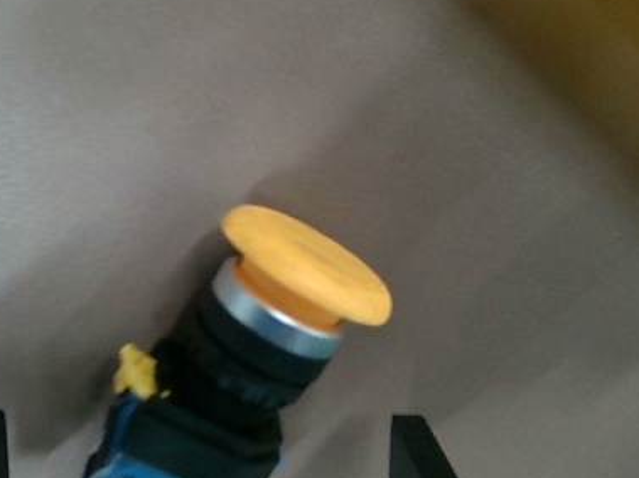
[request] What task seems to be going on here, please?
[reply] Possibly picking up a component
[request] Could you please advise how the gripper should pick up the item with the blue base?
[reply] Grip it gently around its dark body, avoiding pressing on the cap.
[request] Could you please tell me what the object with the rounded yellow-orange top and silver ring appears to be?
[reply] It appears to be a push-button switch with a mushroom-shaped head.
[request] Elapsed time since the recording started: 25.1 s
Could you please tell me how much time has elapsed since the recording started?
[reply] 25.1 s
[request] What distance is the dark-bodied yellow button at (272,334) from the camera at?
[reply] ~13 centimeters
